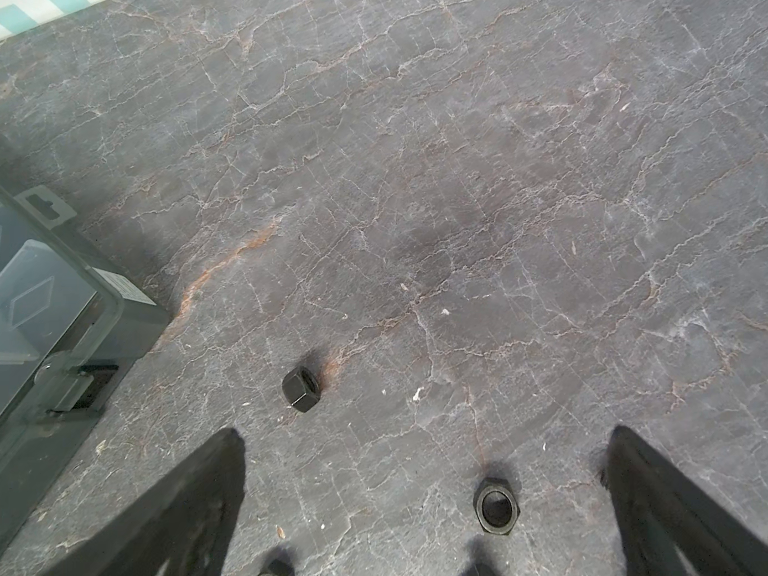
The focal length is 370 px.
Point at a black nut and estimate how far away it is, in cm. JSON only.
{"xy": [299, 382], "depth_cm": 20.6}
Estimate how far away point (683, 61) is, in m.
0.253
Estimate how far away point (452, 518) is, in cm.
19.5
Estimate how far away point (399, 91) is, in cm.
27.8
